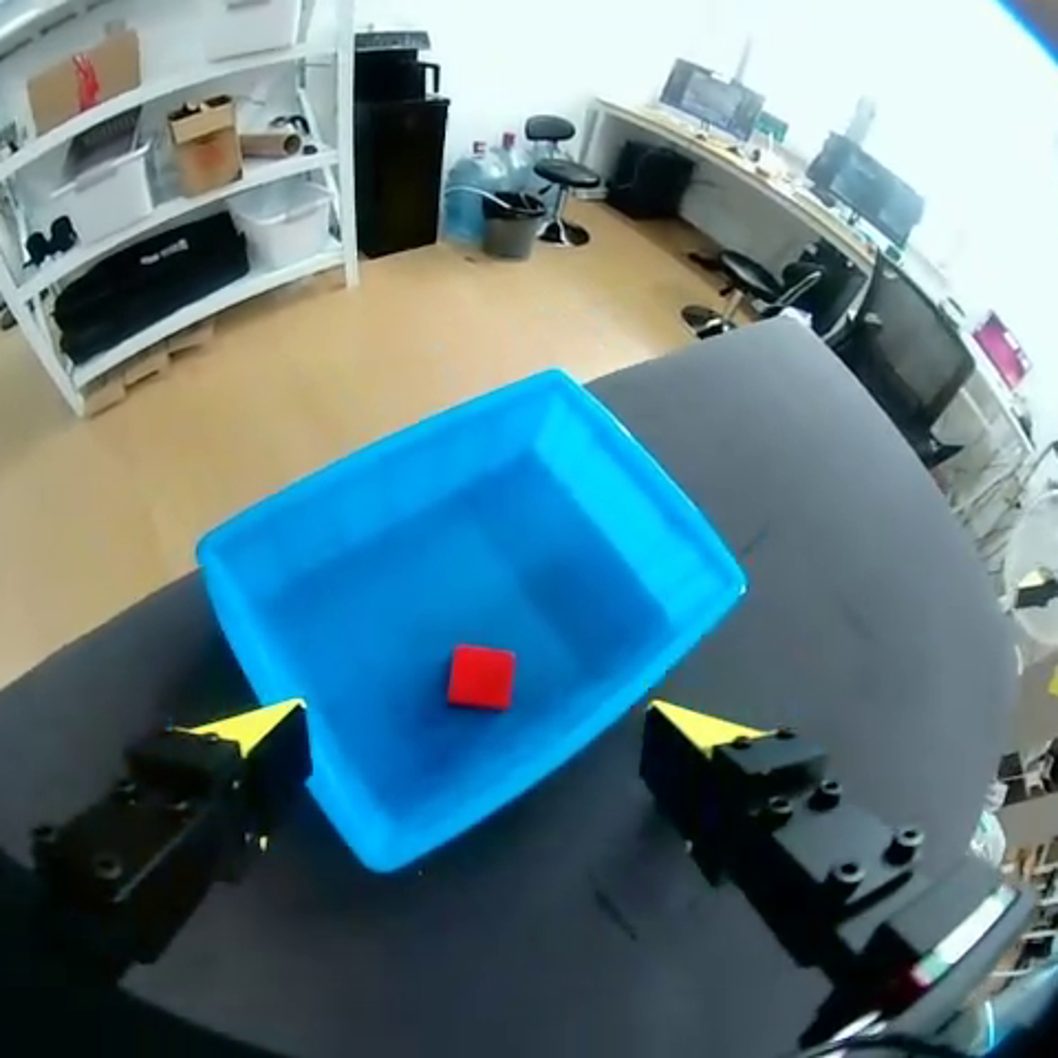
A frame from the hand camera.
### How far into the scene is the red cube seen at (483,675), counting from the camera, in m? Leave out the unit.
0.217

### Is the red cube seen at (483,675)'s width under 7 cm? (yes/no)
yes

